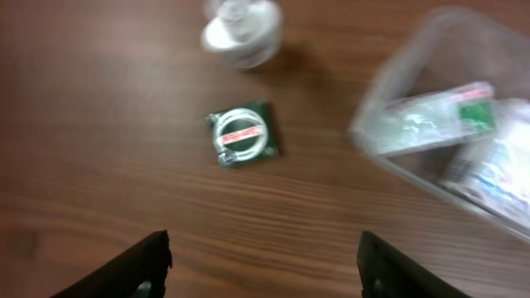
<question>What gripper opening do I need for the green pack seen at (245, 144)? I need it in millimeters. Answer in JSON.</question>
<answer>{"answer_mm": 66}</answer>
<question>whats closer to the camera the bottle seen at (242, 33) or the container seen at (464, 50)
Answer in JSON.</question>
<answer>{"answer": "bottle"}</answer>
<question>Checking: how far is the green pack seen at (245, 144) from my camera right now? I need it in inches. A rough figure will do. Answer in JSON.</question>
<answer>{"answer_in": 12}</answer>
